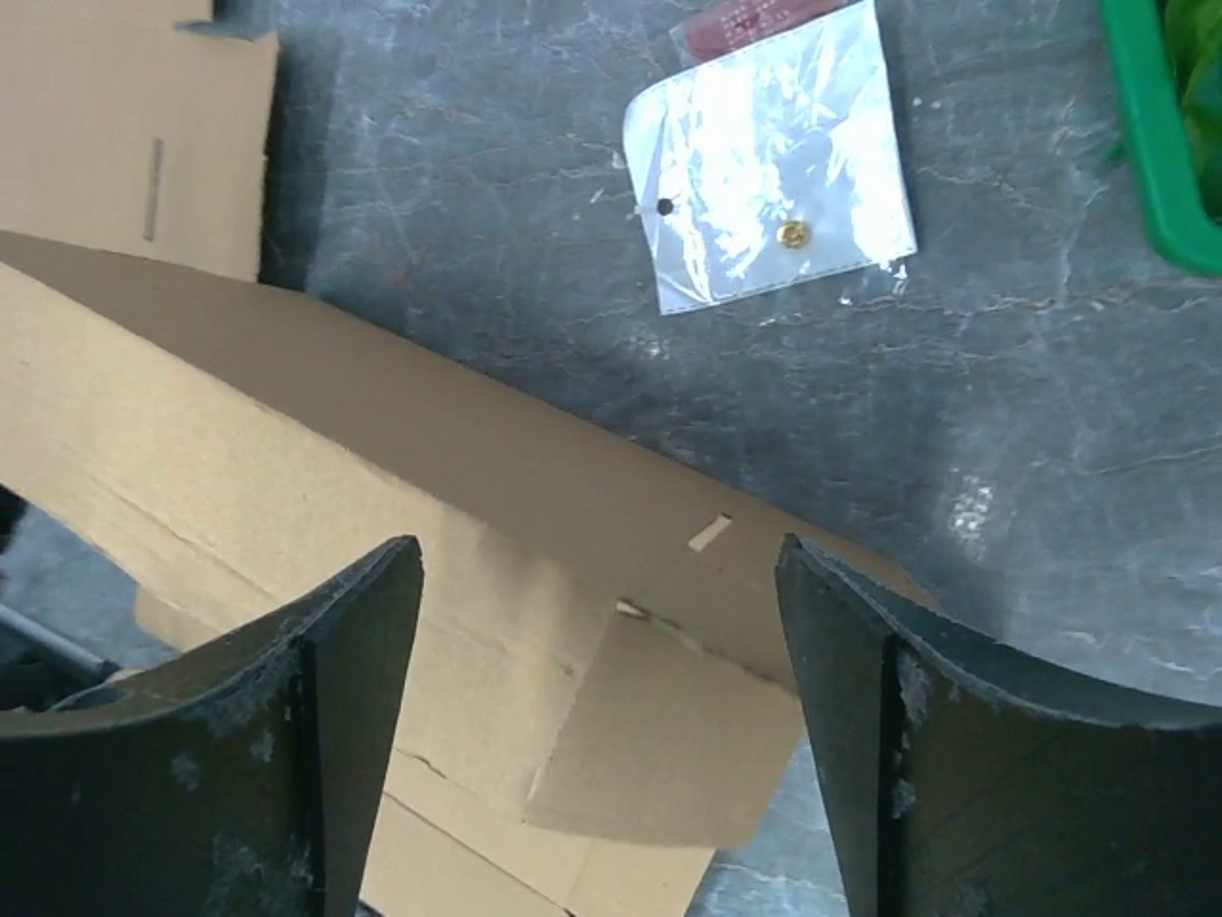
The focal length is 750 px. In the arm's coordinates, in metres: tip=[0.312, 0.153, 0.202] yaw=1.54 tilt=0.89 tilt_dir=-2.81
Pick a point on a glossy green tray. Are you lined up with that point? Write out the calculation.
Glossy green tray: pixel (1186, 237)
Going straight down, the gripper lands at: (772, 472)
Error right in the picture: about 0.128 m
Error up in the picture: about 0.075 m
Picture right, in the arm's axes = (cos(yaw), sin(yaw)) = (cos(1.54), sin(1.54)) = (0.031, 1.000)
Picture up, in the arm's axes = (-sin(yaw), cos(yaw)) = (-1.000, 0.031)
Move = error right * picture right + error up * picture up = 0.128 * (0.031, 1.000) + 0.075 * (-1.000, 0.031) = (-0.071, 0.130) m
Target = tip + move = (0.312, 0.153) + (-0.071, 0.130) = (0.241, 0.283) m
Distance to move = sqrt((-0.071)^2 + 0.130^2) = 0.148 m
Lined up (within 0.02 m)? 0.148 >= 0.02, so no
